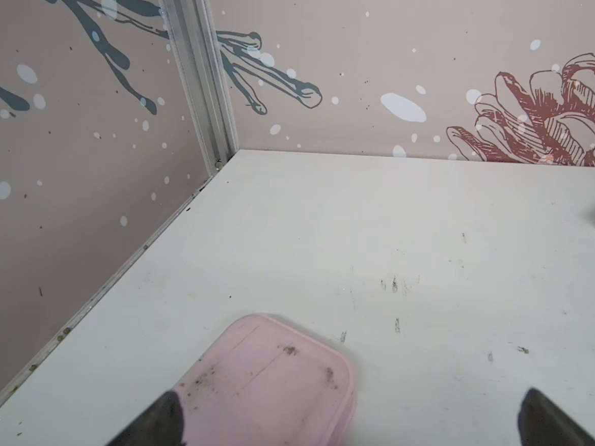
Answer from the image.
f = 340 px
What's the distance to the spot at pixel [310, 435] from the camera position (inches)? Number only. 6.7
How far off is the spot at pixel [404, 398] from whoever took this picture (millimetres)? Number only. 203
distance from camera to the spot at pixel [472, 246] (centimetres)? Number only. 29.2
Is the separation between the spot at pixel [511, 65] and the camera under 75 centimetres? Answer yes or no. yes
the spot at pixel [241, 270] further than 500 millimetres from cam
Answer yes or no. no
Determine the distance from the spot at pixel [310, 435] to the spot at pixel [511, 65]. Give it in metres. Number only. 0.426
